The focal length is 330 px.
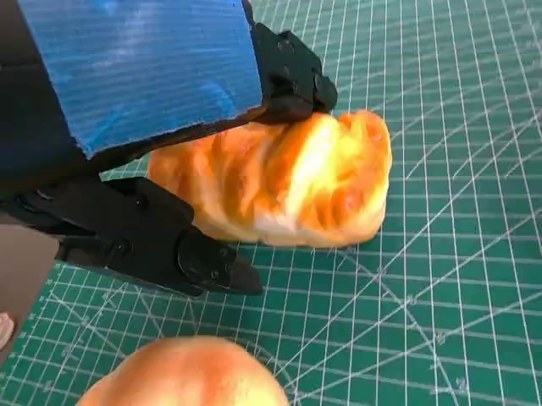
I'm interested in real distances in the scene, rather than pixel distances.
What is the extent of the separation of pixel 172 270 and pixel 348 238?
68 millimetres

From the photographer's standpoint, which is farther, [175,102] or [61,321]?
[61,321]

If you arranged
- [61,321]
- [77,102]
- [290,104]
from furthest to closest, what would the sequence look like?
[61,321]
[290,104]
[77,102]

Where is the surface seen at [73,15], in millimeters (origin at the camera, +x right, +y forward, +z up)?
(-30, 49, 29)

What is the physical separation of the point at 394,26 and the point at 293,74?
15.1 centimetres

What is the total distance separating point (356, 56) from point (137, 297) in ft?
0.629

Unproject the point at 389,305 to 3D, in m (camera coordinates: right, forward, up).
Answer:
(0.047, 0.129, -0.039)

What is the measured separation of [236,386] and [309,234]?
0.058 m

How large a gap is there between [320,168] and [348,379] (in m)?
0.077

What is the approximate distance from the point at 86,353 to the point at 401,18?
26.8 cm

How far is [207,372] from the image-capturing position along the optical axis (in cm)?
9.7

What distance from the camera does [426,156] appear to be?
6.23 inches

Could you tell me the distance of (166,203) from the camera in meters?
0.089

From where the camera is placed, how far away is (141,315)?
159mm

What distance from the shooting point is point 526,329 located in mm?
112

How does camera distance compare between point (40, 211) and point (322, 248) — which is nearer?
point (40, 211)

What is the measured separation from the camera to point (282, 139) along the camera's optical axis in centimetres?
12.9

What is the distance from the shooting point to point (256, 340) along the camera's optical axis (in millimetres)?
137

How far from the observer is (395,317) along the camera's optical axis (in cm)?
12.6

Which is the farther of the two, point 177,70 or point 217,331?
point 217,331

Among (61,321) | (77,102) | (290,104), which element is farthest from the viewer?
(61,321)

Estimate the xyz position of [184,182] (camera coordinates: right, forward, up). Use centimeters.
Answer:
(-3.6, 13.8, 1.0)

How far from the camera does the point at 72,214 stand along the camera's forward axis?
0.068 m
